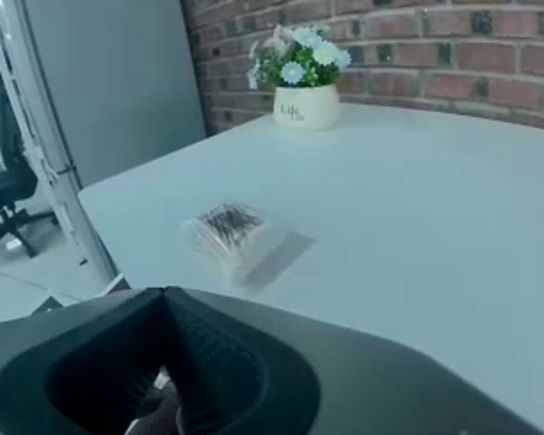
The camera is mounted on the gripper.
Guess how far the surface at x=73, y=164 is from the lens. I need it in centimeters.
59.4 centimeters.
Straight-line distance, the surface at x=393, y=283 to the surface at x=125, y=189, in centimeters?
34.5 centimeters.
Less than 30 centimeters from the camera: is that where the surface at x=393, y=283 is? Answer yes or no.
Yes.
